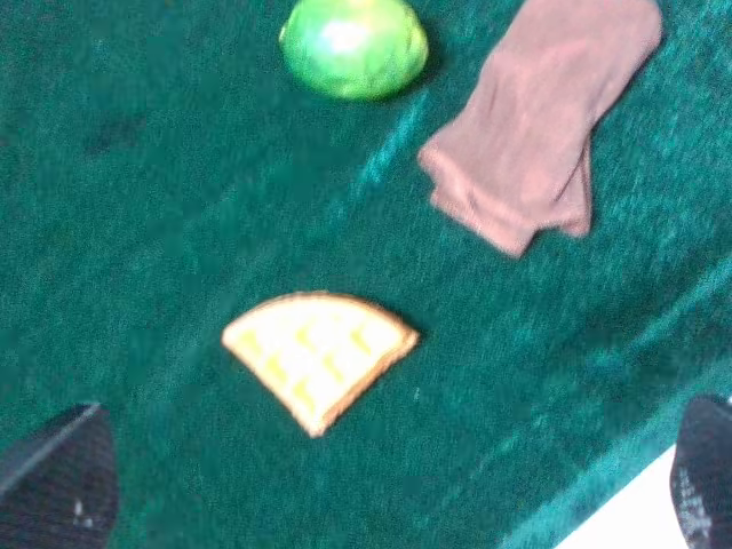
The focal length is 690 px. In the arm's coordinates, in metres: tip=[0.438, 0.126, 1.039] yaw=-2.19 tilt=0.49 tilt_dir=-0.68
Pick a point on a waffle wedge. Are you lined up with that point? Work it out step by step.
Waffle wedge: pixel (320, 355)
Going straight down, the gripper lands at: (362, 370)
Error right in the picture ≈ -0.025 m
Error up in the picture ≈ 0.009 m
Picture right, in the arm's axes = (cos(yaw), sin(yaw)) = (cos(-2.19), sin(-2.19)) = (-0.580, -0.814)
Picture up, in the arm's axes = (-sin(yaw), cos(yaw)) = (0.814, -0.580)
Move = error right × picture right + error up × picture up = -0.025 × (-0.580, -0.814) + 0.009 × (0.814, -0.580) = (0.022, 0.015) m
Target = tip + move = (0.438, 0.126) + (0.022, 0.015) = (0.460, 0.141) m
Distance to move = √(0.022² + 0.015²) = 0.027 m
Lined up (within 0.02 m)? 0.027 ≥ 0.02, so no
